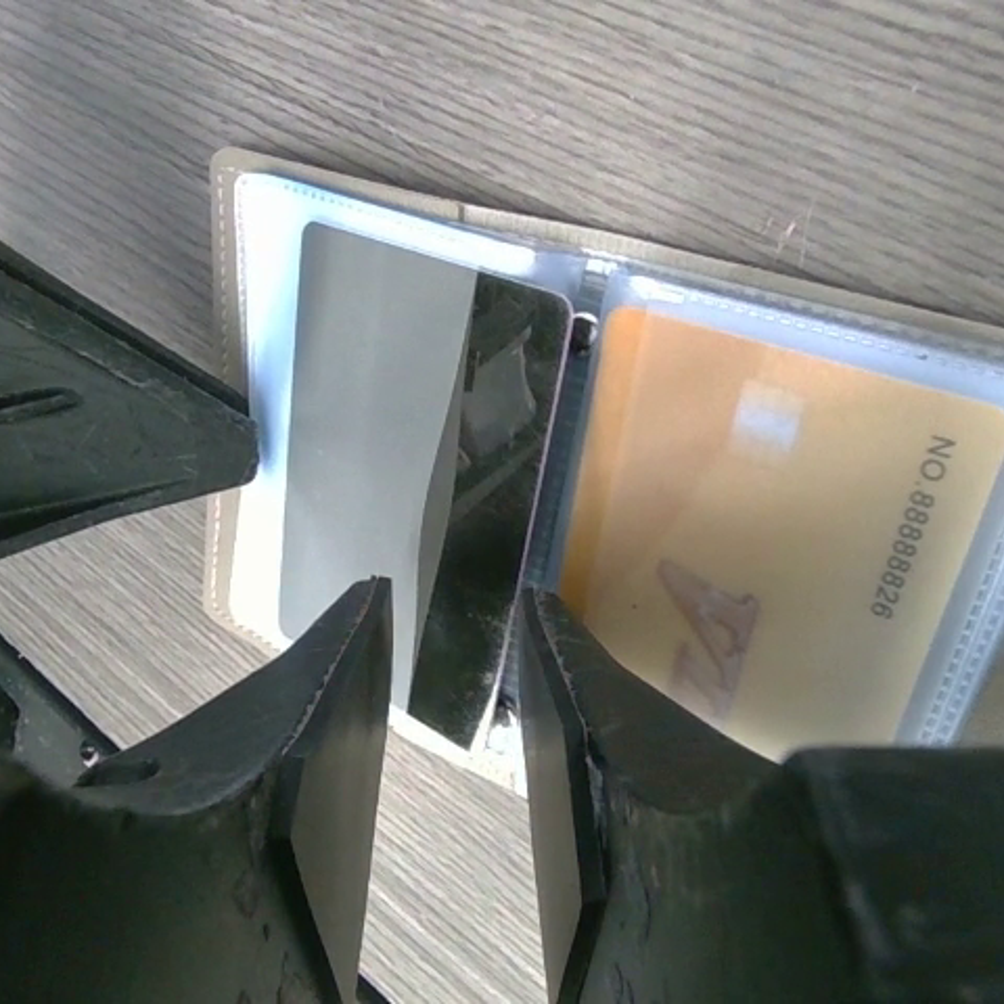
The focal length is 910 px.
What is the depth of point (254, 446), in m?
0.173
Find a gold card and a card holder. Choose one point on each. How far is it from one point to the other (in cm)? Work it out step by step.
Gold card: pixel (789, 471), depth ~ 12.0 cm
Card holder: pixel (827, 375), depth ~ 11.5 cm
Difference in the image plane ~ 1.2 cm
Depth difference = 12.0 - 11.5 = 0.5 cm
Total distance = sqrt(difference in the image plane**2 + depth difference**2) = sqrt(1.2**2 + 0.5**2) = 1.3 cm
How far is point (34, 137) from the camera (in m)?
0.204
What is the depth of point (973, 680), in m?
0.119
